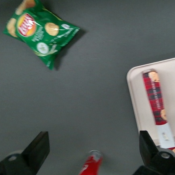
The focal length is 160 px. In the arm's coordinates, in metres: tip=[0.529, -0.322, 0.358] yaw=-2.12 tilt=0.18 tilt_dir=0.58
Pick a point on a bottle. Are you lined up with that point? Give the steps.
Bottle: pixel (91, 165)
Going straight down, the gripper lands at: (118, 88)
Offset right in the image: about -0.075 m
Offset up in the image: about -0.230 m
Image right, in the arm's axes = (cos(yaw), sin(yaw)) = (cos(-2.12), sin(-2.12)) = (-0.522, -0.853)
Image up, in the arm's axes = (-sin(yaw), cos(yaw)) = (0.853, -0.522)
Move = offset right * image right + offset up * image up = -0.075 * (-0.522, -0.853) + (-0.230) * (0.853, -0.522) = (-0.157, 0.184) m
New position = tip + move = (0.529, -0.322) + (-0.157, 0.184) = (0.372, -0.138) m
Length of the move = sqrt((-0.157)^2 + 0.184^2) = 0.242 m
Lined up (within 0.02 m)? 0.242 >= 0.02, so no
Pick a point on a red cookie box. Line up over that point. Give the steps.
Red cookie box: pixel (157, 105)
Going straight down, the gripper lands at: (118, 88)
Offset right in the image: about 0.112 m
Offset up in the image: about -0.035 m
Image right, in the arm's axes = (cos(yaw), sin(yaw)) = (cos(-2.12), sin(-2.12)) = (-0.522, -0.853)
Image up, in the arm's axes = (-sin(yaw), cos(yaw)) = (0.853, -0.522)
Move = offset right * image right + offset up * image up = 0.112 * (-0.522, -0.853) + (-0.035) * (0.853, -0.522) = (-0.088, -0.077) m
New position = tip + move = (0.529, -0.322) + (-0.088, -0.077) = (0.441, -0.399) m
Length of the move = sqrt((-0.088)^2 + (-0.077)^2) = 0.117 m
Lined up before moving (within 0.02 m)? 0.117 >= 0.02, so no
